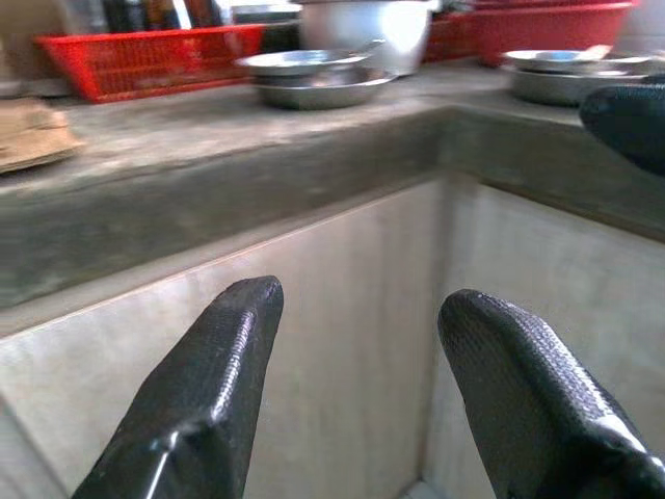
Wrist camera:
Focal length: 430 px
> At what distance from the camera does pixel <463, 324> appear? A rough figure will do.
Around 9 cm.
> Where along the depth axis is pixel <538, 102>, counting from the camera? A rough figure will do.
Around 46 cm.
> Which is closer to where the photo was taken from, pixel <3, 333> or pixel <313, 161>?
Pixel <3, 333>.
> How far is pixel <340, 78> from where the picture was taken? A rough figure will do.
Around 48 cm.
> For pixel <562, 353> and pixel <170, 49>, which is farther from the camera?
Pixel <170, 49>.
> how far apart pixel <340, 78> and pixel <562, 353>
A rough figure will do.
Around 46 cm.
